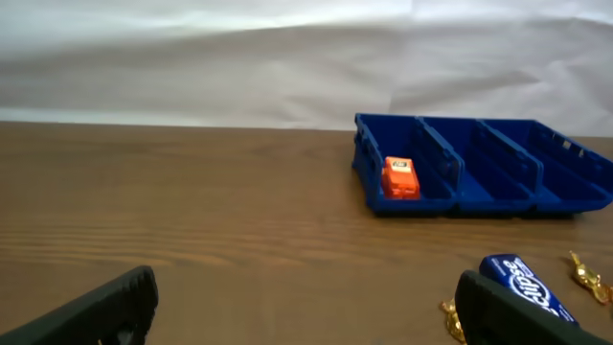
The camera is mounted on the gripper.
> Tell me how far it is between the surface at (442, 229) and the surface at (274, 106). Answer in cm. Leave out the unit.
37
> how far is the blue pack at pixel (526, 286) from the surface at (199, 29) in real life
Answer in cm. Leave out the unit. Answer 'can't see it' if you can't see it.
57
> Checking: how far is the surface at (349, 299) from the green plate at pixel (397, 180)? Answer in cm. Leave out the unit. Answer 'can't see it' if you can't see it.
can't see it
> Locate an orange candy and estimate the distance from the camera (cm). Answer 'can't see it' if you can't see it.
(399, 179), 39 centimeters
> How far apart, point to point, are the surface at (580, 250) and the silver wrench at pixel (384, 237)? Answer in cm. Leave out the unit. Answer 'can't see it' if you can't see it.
can't see it
